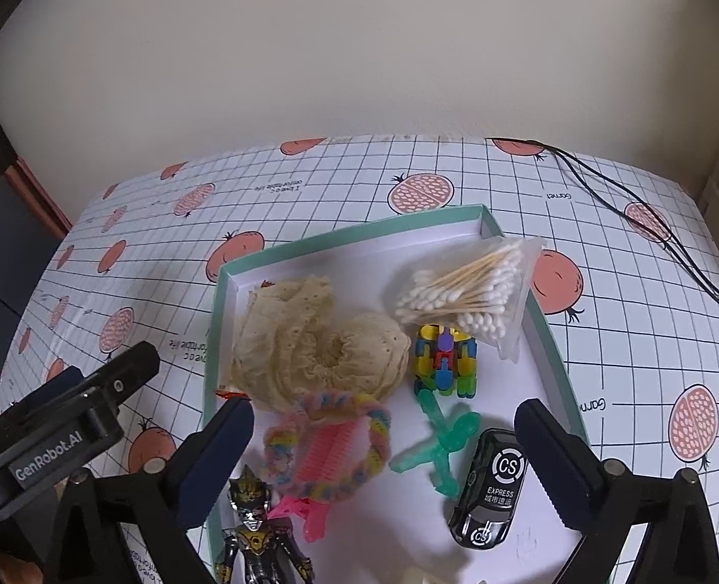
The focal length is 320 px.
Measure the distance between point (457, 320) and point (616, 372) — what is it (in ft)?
0.42

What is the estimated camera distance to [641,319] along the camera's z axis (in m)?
0.17

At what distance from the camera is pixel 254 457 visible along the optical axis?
0.599 ft

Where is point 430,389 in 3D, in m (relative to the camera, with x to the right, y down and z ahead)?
(0.042, 0.058, 0.177)

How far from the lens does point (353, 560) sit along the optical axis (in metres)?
0.14

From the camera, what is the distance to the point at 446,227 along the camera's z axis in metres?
0.25

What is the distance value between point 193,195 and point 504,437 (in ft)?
1.72

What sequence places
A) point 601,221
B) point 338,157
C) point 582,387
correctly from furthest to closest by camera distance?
1. point 338,157
2. point 601,221
3. point 582,387

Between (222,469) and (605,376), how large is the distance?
226 mm

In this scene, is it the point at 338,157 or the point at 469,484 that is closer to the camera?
the point at 469,484

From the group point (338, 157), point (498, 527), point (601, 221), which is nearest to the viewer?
point (498, 527)

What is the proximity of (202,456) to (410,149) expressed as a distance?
0.38 m

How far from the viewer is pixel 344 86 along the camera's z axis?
380 millimetres

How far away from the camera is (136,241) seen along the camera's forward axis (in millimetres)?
428

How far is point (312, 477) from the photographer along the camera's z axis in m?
0.15

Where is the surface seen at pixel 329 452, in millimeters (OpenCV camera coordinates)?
(-17, 87, 156)

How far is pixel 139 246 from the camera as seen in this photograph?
41.5 cm

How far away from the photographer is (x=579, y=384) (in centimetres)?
16.5

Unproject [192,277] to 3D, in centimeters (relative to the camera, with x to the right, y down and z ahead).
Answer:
(-18.9, -1.8, 32.3)

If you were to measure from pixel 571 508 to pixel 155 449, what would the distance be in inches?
11.76

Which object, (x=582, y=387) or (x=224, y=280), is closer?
(x=582, y=387)

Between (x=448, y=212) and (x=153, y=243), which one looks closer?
(x=448, y=212)

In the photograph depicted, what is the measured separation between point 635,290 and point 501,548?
21.9cm
